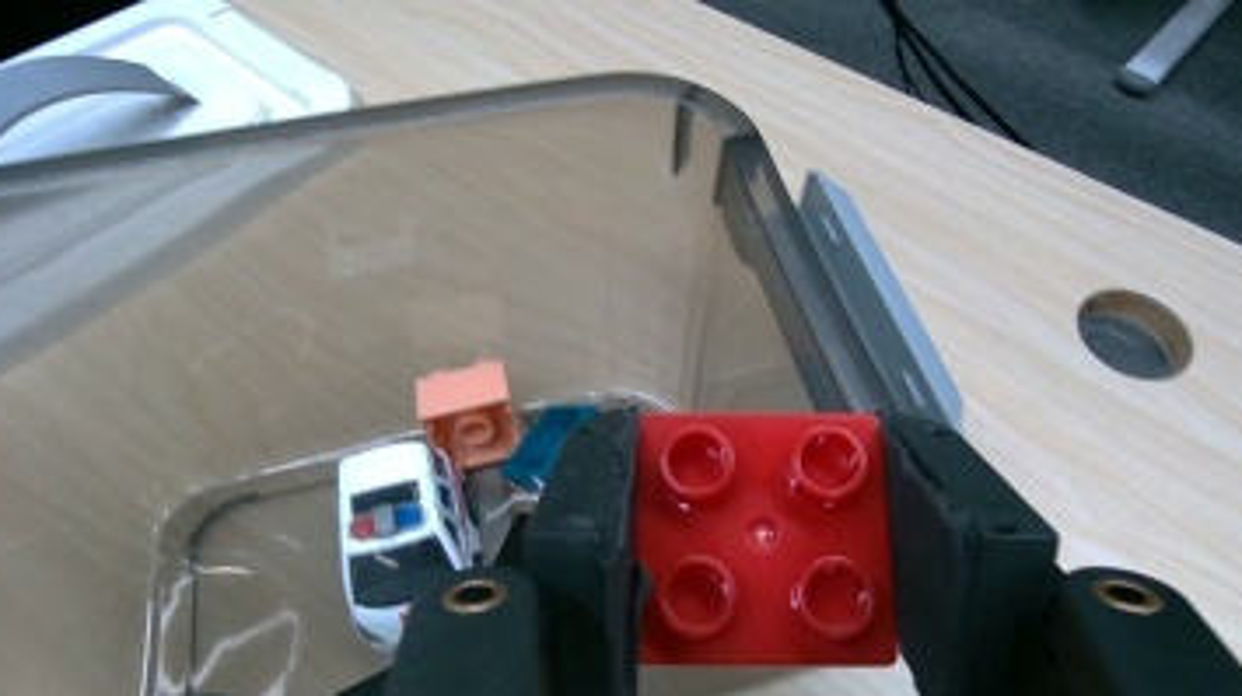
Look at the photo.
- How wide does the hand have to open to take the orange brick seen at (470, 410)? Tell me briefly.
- Around 1.2 inches, I'd say.
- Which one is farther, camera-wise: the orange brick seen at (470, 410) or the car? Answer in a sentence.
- That would be the orange brick.
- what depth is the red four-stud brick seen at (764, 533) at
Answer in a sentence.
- That's 3.8 inches.
